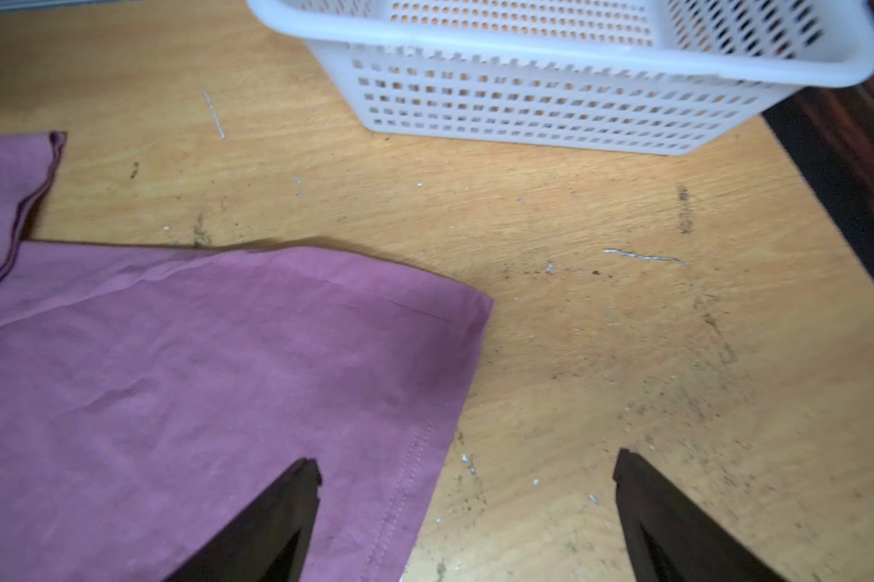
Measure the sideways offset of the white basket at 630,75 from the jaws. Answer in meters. right by 0.097 meters
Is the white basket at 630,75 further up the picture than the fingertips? yes
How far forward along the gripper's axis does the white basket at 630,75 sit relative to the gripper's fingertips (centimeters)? 15.6 centimeters
